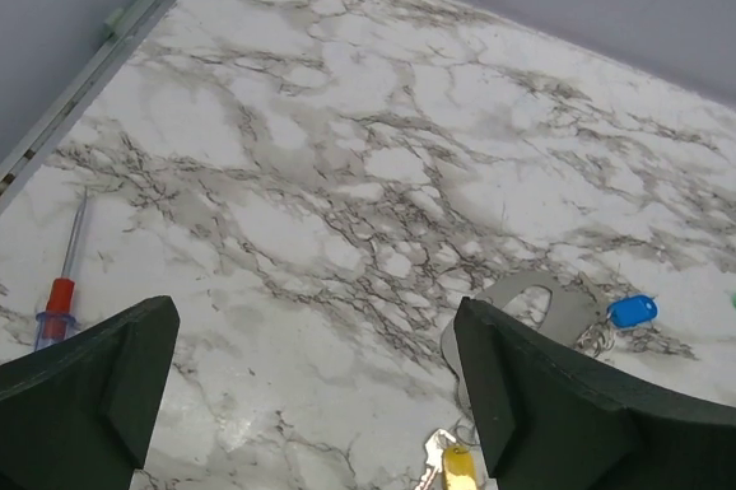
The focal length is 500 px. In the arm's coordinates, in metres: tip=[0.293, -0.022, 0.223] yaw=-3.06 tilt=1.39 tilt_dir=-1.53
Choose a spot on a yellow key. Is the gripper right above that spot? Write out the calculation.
Yellow key: pixel (459, 470)
Spot straight below the gripper: (272, 429)
Offset right in the picture ≈ 0.124 m
Offset up in the picture ≈ -0.024 m
Picture right, in the arm's axes = (cos(yaw), sin(yaw)) = (cos(-3.06), sin(-3.06)) = (-0.997, -0.082)
Picture up, in the arm's axes = (-sin(yaw), cos(yaw)) = (0.082, -0.997)
Move = offset right · picture right + offset up · picture up = 0.124 · (-0.997, -0.082) + (-0.024) · (0.082, -0.997) = (-0.126, 0.014) m
Goal = tip + move = (0.293, -0.022) + (-0.126, 0.014) = (0.167, -0.008) m
Distance to move = √((-0.126)² + 0.014²) = 0.127 m
Lined up (within 0.02 m)? 0.127 ≥ 0.02, so no
